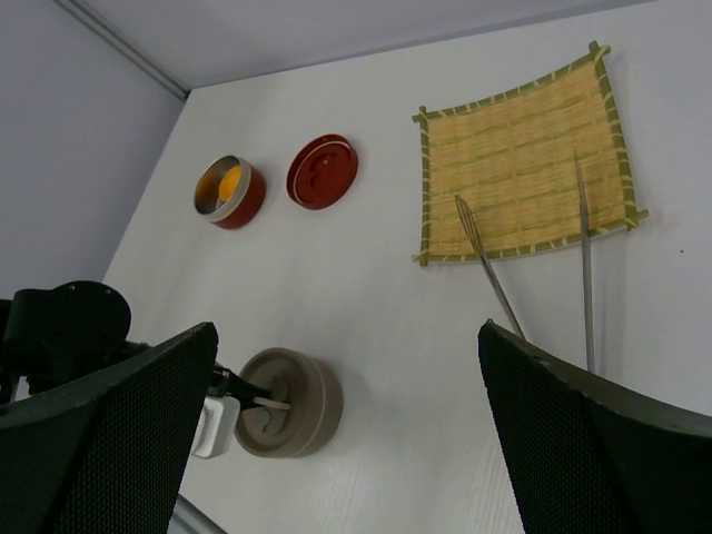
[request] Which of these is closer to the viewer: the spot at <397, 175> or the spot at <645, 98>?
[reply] The spot at <645, 98>
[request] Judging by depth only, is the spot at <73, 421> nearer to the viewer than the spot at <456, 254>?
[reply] Yes
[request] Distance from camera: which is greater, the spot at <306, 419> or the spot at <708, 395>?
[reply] The spot at <306, 419>
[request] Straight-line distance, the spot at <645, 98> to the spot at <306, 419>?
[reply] Around 18 inches
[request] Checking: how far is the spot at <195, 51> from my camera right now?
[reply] Around 34 inches
